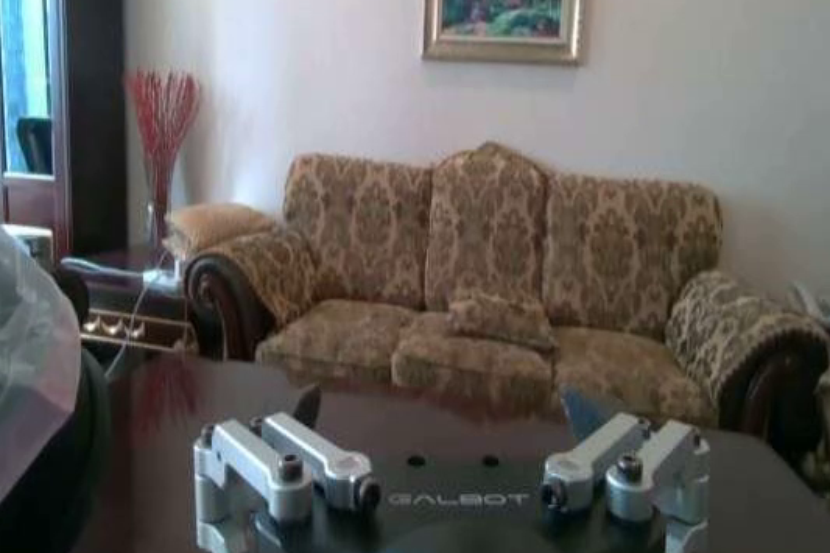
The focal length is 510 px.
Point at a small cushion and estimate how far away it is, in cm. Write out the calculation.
Location: (485, 317)
Edges: (449, 308), (550, 328)
Span in pixels = √((550 - 449)² + (328 - 308)²) = 103 px
Actual span ≈ 38.9 cm
Distance = focal length × actual span / span in pixels = 510 × 38.9 / 103 = 192.6 cm
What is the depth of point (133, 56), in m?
2.97
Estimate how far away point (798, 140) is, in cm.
240.3
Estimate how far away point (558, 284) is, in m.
2.29
